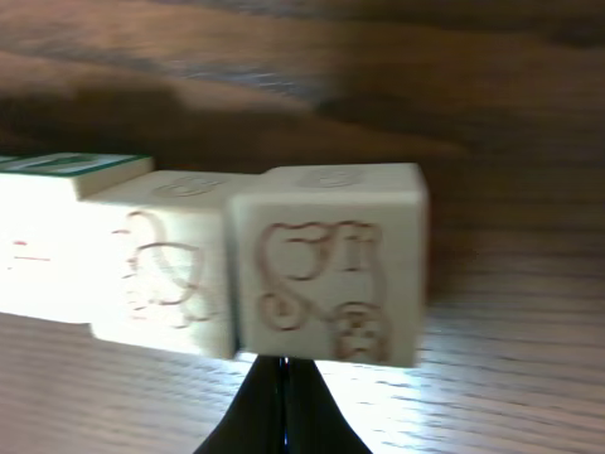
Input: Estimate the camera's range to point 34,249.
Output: Relative to the camera, point 34,249 sits at a depth of 7.6 cm.
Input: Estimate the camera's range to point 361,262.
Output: Relative to the camera, point 361,262 sits at a depth of 6.4 cm.
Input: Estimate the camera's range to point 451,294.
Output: Relative to the camera, point 451,294 sits at a depth of 9.4 cm.
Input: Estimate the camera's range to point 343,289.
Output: Relative to the camera, point 343,289 sits at a depth of 6.5 cm.
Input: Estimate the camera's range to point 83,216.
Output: Relative to the camera, point 83,216 sits at a depth of 7.2 cm.
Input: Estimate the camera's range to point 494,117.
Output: Relative to the camera, point 494,117 sits at a depth of 8.2 cm.
